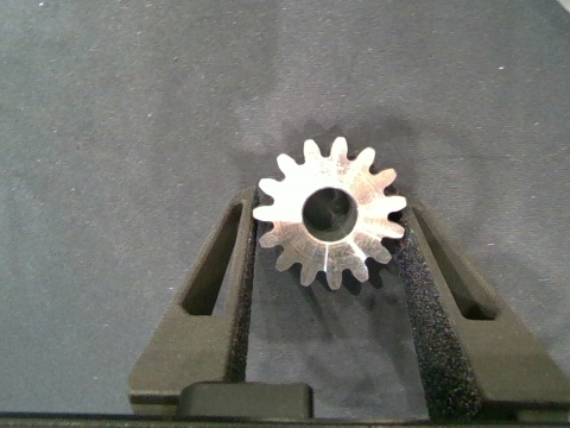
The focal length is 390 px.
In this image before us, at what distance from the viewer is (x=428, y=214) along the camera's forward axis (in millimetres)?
109

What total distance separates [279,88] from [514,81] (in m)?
0.077

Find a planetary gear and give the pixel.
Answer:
[329,222]

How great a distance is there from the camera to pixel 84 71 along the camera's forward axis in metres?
0.128

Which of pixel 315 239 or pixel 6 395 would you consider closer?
pixel 315 239

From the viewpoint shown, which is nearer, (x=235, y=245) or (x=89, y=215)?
(x=235, y=245)

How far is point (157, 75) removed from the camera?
12.7cm

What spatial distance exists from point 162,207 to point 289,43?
2.73 inches

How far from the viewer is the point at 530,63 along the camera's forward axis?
0.123m

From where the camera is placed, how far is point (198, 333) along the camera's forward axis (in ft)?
0.238

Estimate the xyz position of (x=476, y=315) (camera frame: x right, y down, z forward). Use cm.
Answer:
(4.2, 2.2, 8.2)

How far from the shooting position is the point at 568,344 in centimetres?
13.7

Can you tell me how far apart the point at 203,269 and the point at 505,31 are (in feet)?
0.392

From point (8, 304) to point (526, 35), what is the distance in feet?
0.661

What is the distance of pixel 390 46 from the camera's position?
0.405 feet

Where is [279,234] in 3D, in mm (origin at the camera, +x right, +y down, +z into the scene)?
(-1, 6, 105)

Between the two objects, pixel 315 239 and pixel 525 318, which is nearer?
pixel 315 239

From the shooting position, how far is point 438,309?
0.269 feet
